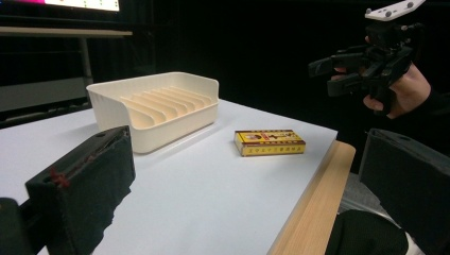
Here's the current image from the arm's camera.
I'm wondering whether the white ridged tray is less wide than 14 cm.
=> nope
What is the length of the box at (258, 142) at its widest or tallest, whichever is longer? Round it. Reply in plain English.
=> Measured end to end, the box at (258, 142) is approximately 13 cm.
